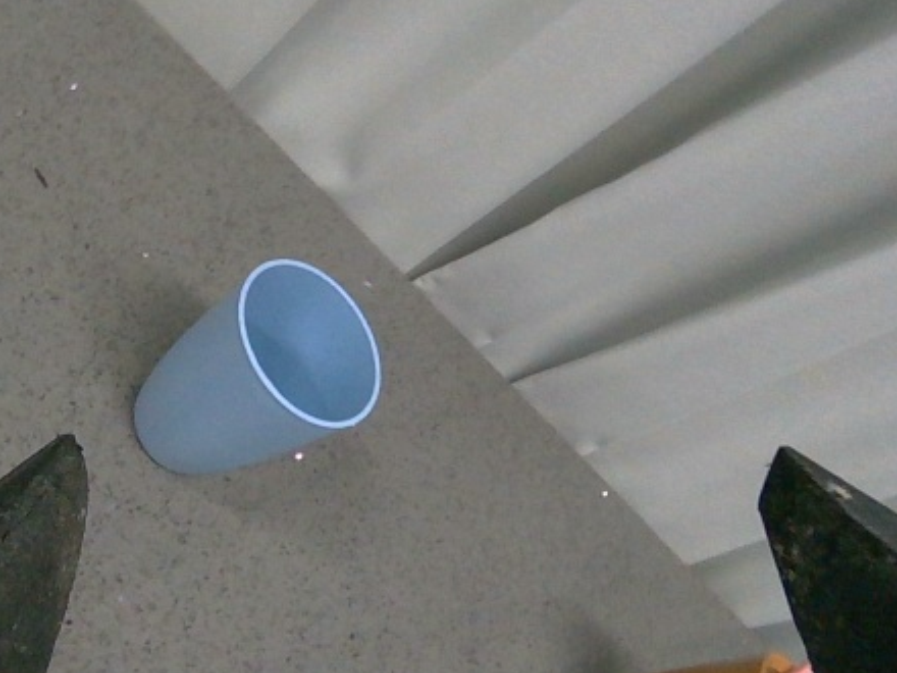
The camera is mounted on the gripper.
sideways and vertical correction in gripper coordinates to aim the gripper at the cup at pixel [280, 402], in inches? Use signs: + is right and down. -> -1.4, 4.5
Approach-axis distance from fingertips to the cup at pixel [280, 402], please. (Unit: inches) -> 6.9
